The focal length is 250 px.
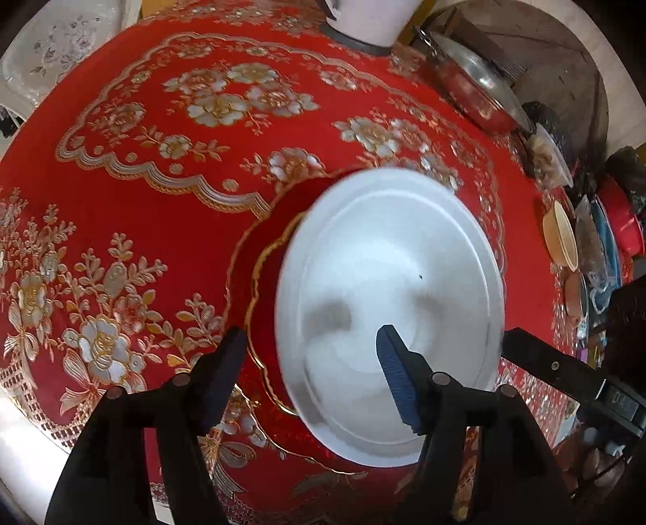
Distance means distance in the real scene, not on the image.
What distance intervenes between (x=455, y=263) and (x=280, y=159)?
0.160 m

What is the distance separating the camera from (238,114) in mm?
199

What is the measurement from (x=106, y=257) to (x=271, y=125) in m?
0.183

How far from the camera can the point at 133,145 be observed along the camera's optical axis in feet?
0.543

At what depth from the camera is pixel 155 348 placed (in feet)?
0.459

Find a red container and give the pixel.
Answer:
(622, 225)

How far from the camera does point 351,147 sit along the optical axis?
223 millimetres

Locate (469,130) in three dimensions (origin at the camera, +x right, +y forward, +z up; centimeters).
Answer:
(27.0, 31.5, 23.0)

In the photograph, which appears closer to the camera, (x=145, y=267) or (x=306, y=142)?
(x=145, y=267)

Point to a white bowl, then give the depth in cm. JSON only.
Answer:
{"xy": [387, 282], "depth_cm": 15.5}

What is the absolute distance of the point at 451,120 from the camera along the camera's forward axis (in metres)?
0.303

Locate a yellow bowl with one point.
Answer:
(561,238)

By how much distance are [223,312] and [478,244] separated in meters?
0.174

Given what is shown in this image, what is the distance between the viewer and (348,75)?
26.0 cm

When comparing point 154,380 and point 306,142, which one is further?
point 306,142

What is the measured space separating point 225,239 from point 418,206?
130 mm

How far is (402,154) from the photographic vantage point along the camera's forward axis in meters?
0.241

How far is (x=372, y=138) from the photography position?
0.767 feet

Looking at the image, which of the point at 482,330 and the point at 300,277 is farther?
the point at 482,330

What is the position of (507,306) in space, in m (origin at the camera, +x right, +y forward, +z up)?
(0.248, 0.239, -0.052)

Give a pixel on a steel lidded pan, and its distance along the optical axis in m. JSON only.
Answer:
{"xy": [477, 84], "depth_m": 0.238}

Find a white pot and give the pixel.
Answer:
(367,20)
